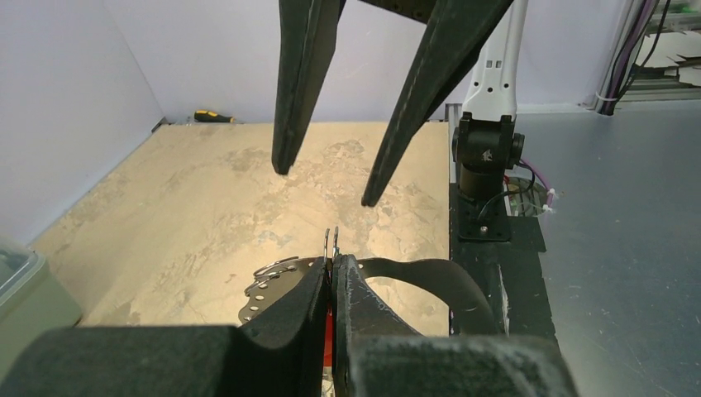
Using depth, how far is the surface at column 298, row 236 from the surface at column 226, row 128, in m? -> 0.426
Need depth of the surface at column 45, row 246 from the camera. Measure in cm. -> 60.8
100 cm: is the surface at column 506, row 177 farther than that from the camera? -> no
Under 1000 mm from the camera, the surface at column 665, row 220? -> yes
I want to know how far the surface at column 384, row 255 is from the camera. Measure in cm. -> 50.6
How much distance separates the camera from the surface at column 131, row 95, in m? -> 0.843
